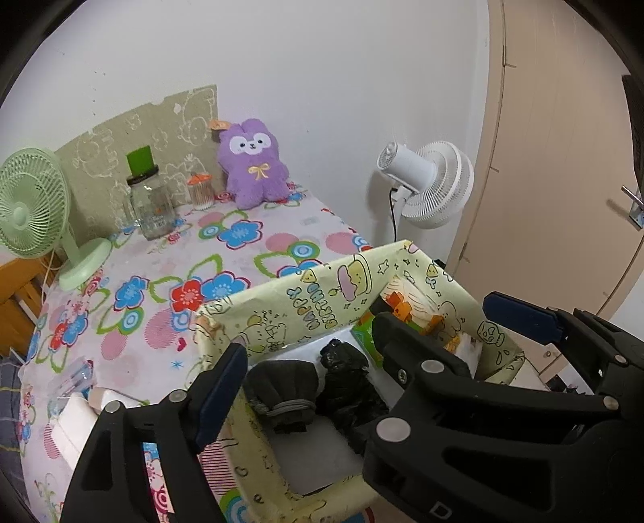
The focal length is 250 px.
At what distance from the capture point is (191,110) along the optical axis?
401 millimetres

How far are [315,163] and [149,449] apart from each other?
0.72 metres

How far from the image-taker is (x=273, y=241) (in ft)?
1.29

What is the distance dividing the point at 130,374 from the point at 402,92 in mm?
938

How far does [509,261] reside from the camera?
35.60 inches

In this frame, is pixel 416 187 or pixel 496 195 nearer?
pixel 416 187

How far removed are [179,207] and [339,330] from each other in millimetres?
517

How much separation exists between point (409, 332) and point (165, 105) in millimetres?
626

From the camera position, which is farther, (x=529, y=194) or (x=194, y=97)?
(x=529, y=194)

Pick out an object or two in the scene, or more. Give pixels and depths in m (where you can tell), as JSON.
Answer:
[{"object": "yellow cartoon-print storage box", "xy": [322, 297], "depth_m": 0.207}, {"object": "dark grey rolled cloth", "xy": [283, 388], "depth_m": 0.173}, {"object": "green desk fan", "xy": [36, 209]}, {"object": "black crumpled bag", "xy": [350, 386], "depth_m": 0.179}, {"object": "small toothpick jar", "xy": [199, 191], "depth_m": 0.466}, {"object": "glass jar", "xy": [148, 200]}]

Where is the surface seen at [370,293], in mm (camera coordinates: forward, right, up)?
(230, 43, -11)

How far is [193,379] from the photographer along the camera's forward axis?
0.719 ft

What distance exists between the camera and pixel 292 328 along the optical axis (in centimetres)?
20.9

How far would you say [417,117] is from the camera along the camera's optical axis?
0.67m

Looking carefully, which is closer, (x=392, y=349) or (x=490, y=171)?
(x=392, y=349)

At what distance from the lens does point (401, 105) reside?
624 millimetres

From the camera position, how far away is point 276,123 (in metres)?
0.52

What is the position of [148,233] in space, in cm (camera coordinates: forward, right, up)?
(40.0, -35.5, 9.7)
